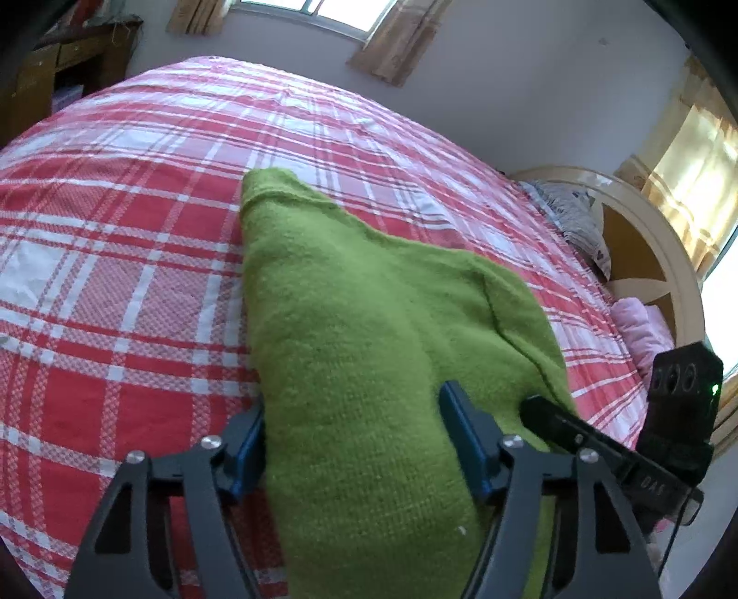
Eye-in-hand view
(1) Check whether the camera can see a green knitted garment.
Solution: Yes
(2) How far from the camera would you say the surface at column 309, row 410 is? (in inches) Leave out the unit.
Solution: 3.1
